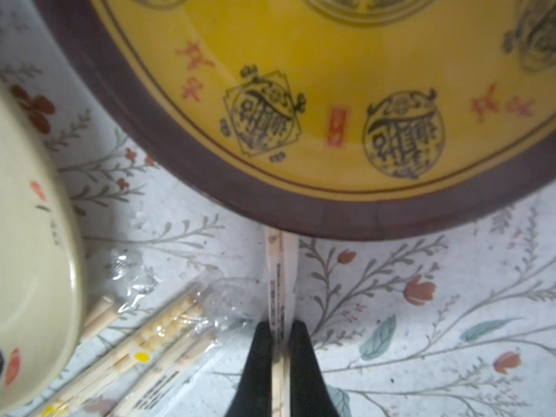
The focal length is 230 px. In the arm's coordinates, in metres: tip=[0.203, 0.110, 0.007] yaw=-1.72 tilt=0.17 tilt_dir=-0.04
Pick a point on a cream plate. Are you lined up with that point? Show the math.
Cream plate: pixel (16, 254)
Where the gripper would land: (282, 333)
Offset right in the image ≈ -0.093 m
Offset up in the image ≈ 0.036 m
Image right, in the arm's axes = (cos(yaw), sin(yaw)) = (cos(-1.72), sin(-1.72)) = (-0.149, -0.989)
Image up, in the arm's axes = (-sin(yaw), cos(yaw)) = (0.989, -0.149)
Move = offset right · image right + offset up · image up = -0.093 · (-0.149, -0.989) + 0.036 · (0.989, -0.149) = (0.049, 0.087) m
Target = tip + move = (0.203, 0.110) + (0.049, 0.087) = (0.252, 0.197) m
Distance to move = √(0.049² + 0.087²) = 0.100 m
Lined up (within 0.02 m)? 0.100 ≥ 0.02, so no
